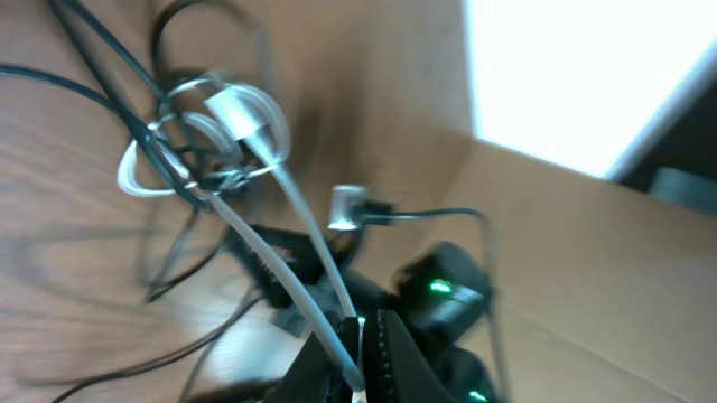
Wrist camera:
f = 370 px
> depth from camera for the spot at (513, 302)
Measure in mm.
946mm.
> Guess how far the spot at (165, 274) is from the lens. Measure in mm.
About 332mm from the camera.
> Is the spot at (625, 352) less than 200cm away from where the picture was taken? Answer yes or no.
Yes.
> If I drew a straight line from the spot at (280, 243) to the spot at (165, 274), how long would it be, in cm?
It comes to 11.7cm.
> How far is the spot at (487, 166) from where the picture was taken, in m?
I'd estimate 1.074m.
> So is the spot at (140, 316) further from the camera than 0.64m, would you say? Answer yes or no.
No.
